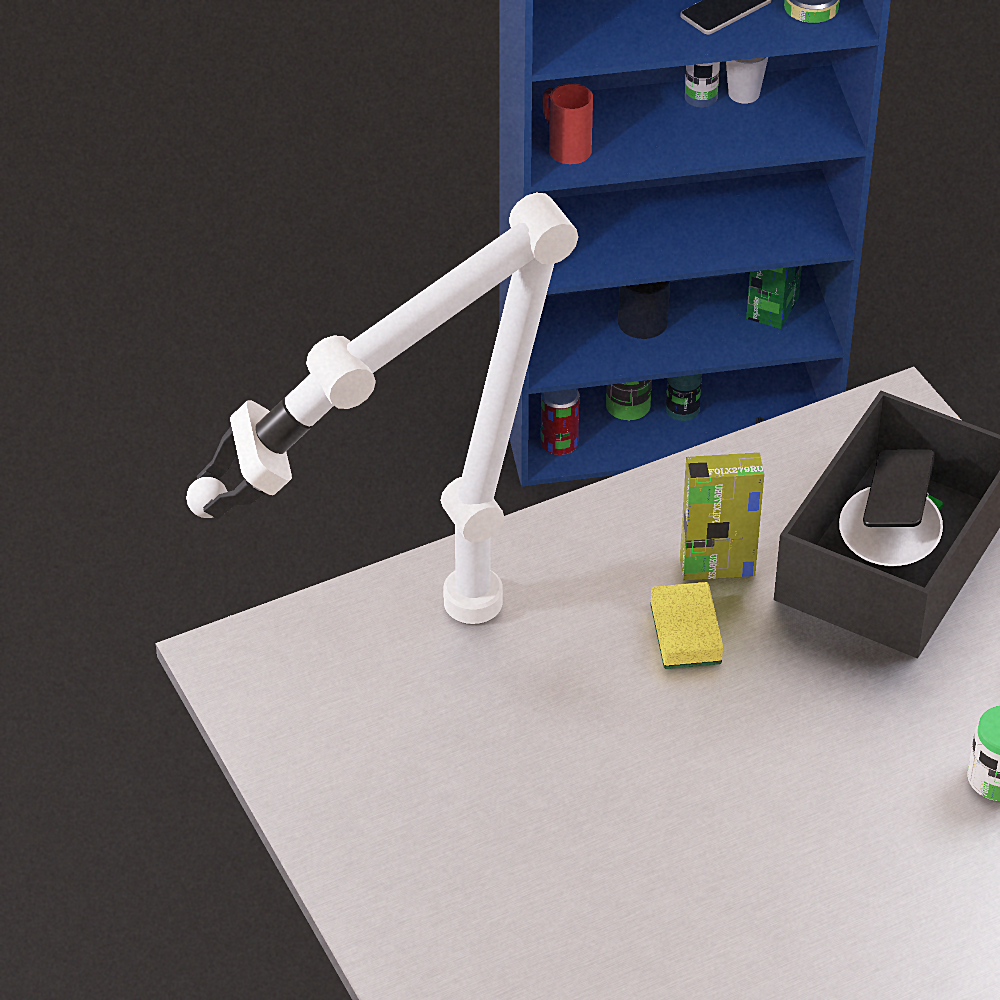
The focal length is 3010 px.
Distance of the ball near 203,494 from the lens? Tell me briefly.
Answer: The z-distance from the camera to the ball near 203,494 is 3.43 meters.
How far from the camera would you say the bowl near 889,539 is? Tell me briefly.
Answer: The z-distance from the camera to the bowl near 889,539 is 3.84 meters.
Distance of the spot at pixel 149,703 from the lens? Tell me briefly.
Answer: In this image, the depth of the spot at pixel 149,703 is roughly 4.88 meters.
